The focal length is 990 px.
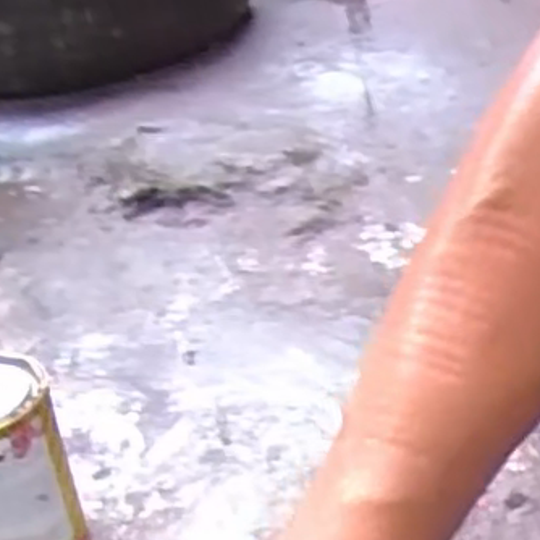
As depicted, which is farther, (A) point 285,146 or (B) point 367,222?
(A) point 285,146

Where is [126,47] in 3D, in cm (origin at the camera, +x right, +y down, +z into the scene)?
(-17.8, -27.7, 123.7)

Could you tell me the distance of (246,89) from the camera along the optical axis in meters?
1.168

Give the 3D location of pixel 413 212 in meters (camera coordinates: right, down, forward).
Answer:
(0.134, -0.054, 0.931)

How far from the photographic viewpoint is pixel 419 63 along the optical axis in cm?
121.2

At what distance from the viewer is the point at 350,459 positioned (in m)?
0.313

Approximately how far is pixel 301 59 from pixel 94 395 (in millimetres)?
632

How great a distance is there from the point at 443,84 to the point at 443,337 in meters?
0.893

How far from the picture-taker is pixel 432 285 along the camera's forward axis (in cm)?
31.9

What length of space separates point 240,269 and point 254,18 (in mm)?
640

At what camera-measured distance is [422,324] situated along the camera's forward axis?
0.316 meters

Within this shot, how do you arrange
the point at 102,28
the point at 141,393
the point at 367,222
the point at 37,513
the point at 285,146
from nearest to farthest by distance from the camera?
the point at 37,513
the point at 141,393
the point at 367,222
the point at 285,146
the point at 102,28

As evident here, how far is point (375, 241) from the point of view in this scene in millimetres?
876

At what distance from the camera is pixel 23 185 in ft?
3.499

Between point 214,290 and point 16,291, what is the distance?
0.184 m

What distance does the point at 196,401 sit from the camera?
28.86 inches

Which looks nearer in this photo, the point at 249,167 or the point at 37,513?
the point at 37,513

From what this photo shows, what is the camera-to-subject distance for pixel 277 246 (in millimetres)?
889

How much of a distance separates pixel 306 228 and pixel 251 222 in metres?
0.053

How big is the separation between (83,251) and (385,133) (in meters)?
0.356

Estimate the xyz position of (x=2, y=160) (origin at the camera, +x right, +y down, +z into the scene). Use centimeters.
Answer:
(-29.7, -12.1, 110.0)

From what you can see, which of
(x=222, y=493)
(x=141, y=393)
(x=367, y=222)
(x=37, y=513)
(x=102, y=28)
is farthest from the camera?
(x=102, y=28)
